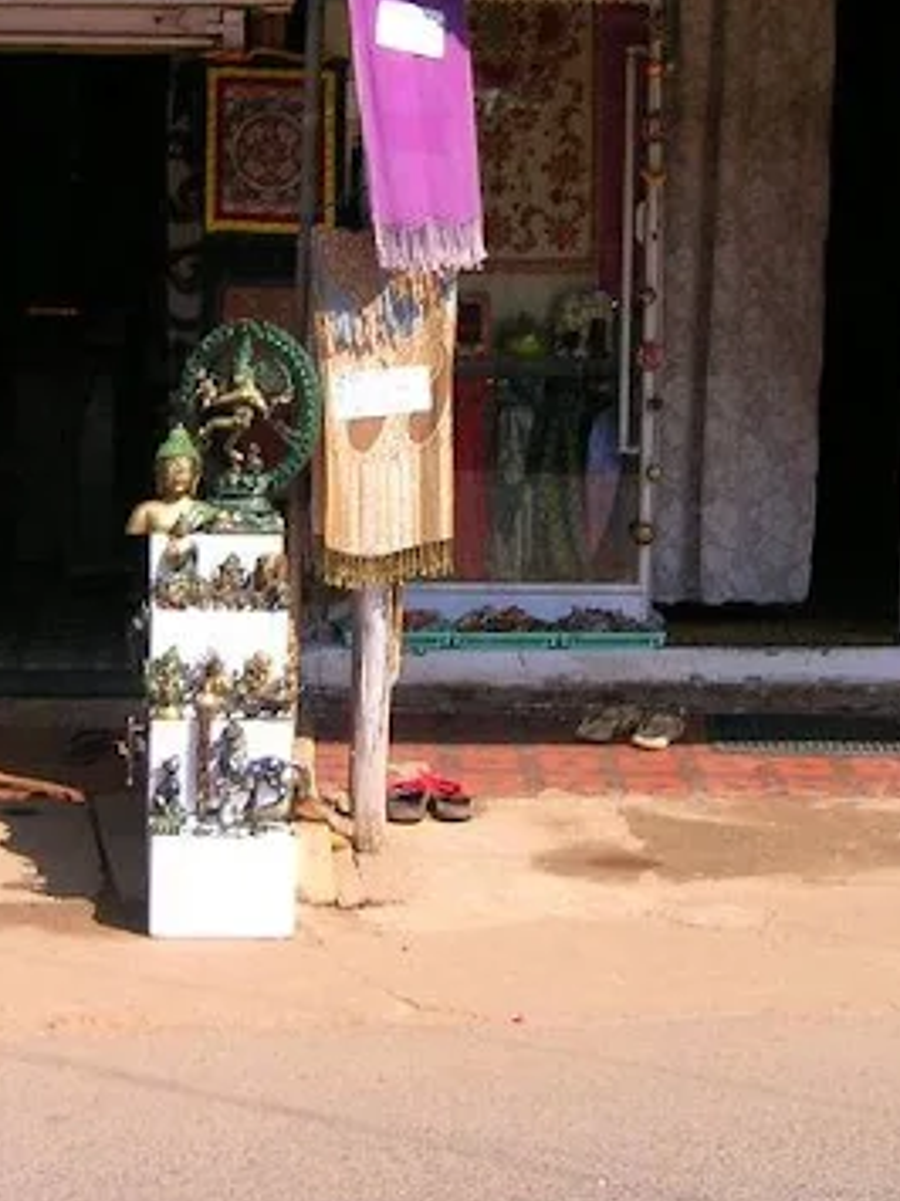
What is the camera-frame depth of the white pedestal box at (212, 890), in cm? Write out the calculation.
Edges: (146, 884), (297, 884)
Real span across the view ≈ 40.0 cm
Apparent span = 297 − 146 = 151 px
Focal length ≈ 2380 px
Distance = focal length × real span ÷ apparent span = 2380 × 40.0 ÷ 151 = 630.5 cm
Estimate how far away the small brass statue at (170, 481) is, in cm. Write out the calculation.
Edges: (183, 425), (136, 537)
Real span across the view ≈ 32.4 cm
Apparent span = √((183 − 136)² + (537 − 425)²) = 121 px
Distance = focal length × real span ÷ apparent span = 2380 × 32.4 ÷ 121 = 637.3 cm
